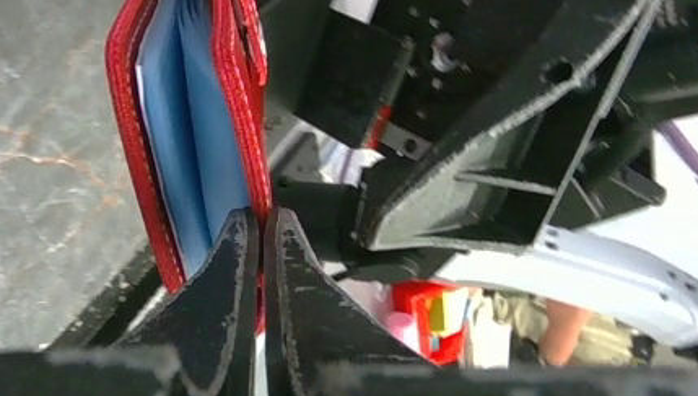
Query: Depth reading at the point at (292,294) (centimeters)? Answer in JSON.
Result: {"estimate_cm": 9.7}
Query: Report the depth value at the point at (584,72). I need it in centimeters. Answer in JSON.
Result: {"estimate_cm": 22.5}
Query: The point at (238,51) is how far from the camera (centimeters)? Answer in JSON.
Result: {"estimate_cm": 13.3}
